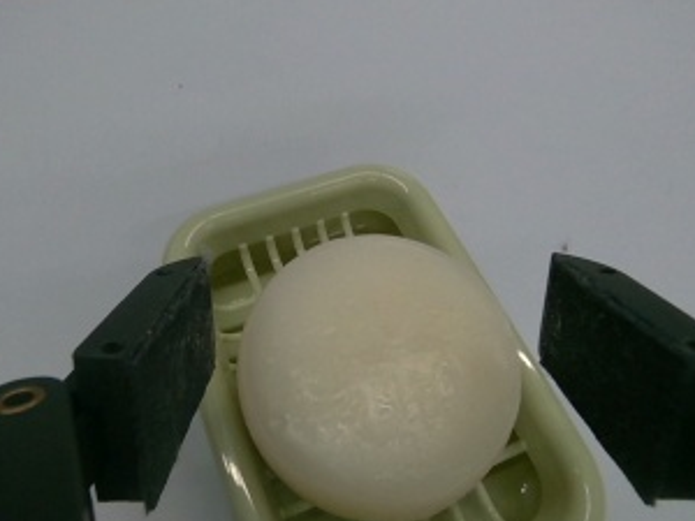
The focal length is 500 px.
At which pixel can you see the soap dish, and how far away, in centimeters?
(392,214), 16.4 centimetres
What's the depth of the spot at pixel (10,98) in this frame? Reply in plain English.
Maybe 20.4 centimetres.
Are the camera and the spot at pixel (557,499) less than 20 centimetres apart?
Yes
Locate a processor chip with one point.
I'd need a view that shows the processor chip, and this one doesn't.
